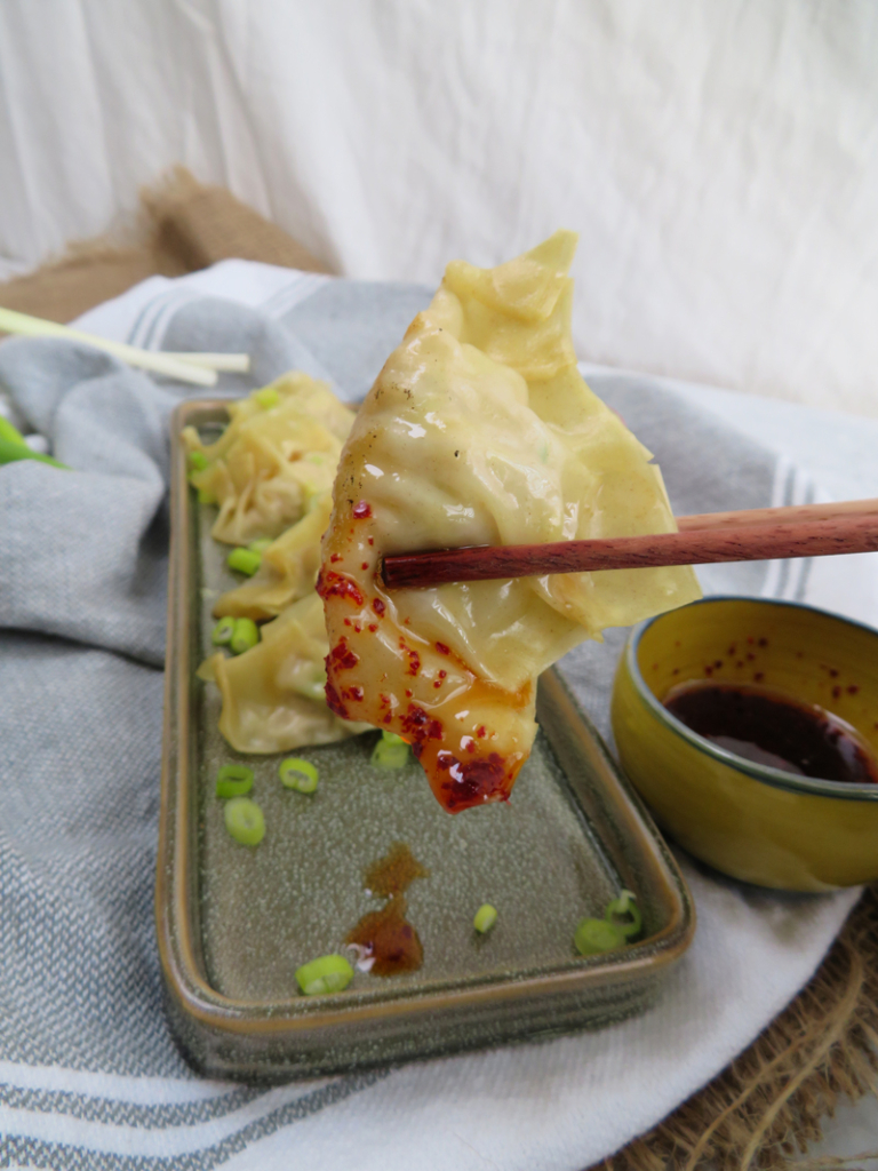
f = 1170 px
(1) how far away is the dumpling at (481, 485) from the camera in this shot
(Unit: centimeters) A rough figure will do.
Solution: ~19 cm
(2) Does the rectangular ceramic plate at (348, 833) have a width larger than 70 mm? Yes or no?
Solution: yes
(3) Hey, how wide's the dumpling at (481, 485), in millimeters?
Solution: ~62 mm
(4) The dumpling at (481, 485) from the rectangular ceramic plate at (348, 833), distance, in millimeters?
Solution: ~94 mm
